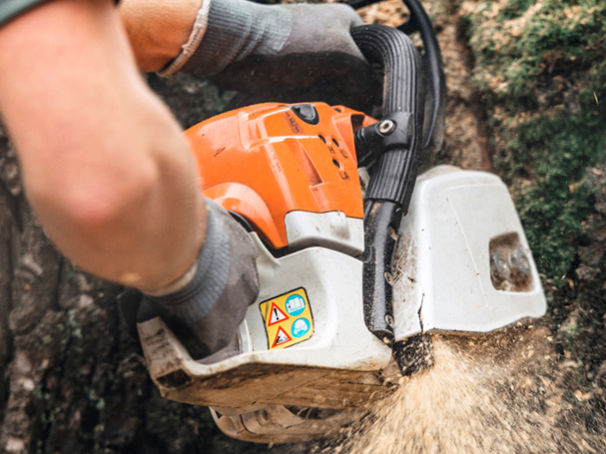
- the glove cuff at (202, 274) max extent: 3.5 inches
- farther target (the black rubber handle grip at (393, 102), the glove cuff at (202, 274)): the black rubber handle grip
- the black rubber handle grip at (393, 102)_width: 1.6 inches
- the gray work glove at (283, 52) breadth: 4.2 inches
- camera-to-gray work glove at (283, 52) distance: 29.2 inches
